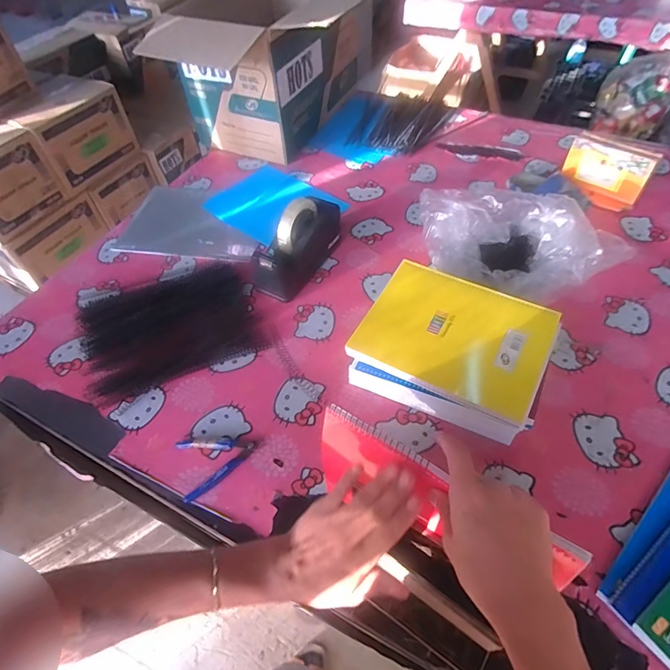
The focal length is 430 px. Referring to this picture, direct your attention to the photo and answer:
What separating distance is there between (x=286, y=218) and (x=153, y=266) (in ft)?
1.046

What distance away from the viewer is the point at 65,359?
0.758 metres

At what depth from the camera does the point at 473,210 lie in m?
0.821

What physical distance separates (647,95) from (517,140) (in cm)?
127.6

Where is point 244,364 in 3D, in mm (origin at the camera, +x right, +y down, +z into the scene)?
(-154, 50, 735)

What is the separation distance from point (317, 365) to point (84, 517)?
52.11 inches

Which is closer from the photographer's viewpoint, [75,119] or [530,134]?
[530,134]

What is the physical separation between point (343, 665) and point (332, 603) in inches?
40.57

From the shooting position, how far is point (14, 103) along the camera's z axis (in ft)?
6.439

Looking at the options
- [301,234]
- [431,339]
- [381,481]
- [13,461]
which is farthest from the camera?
[13,461]

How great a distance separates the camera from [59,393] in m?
0.721

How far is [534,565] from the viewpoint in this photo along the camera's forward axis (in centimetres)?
30.5

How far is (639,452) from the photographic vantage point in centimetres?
60.0

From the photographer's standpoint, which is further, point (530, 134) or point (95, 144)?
point (95, 144)

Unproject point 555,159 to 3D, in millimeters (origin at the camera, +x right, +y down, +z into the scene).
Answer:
(552, -439, 1078)

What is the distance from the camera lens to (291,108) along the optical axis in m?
1.050

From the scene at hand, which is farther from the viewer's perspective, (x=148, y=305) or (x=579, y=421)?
(x=148, y=305)

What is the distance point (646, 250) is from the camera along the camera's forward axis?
2.789 feet

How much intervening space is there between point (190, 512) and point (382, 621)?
27.9 centimetres

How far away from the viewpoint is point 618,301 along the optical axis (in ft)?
2.540

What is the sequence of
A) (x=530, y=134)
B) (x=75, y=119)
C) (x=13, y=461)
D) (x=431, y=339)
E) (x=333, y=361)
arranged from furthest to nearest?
(x=75, y=119) > (x=13, y=461) > (x=530, y=134) > (x=333, y=361) > (x=431, y=339)

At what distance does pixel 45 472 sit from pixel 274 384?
142.7 centimetres

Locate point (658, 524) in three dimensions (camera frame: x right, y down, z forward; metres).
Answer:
(0.403, 0.236, 0.536)
